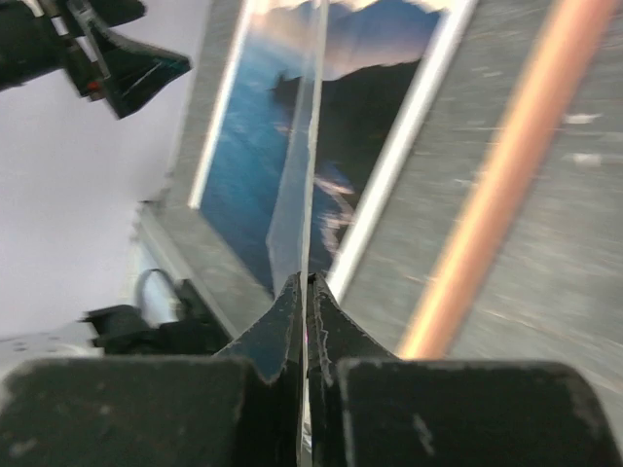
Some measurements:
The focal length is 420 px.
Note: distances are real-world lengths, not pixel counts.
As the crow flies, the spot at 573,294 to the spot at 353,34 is 27 cm.
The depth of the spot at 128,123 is 67 cm.
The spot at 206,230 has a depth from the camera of 57 cm.
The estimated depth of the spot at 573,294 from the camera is 25 cm.
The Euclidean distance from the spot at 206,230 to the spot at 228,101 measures 17 cm.
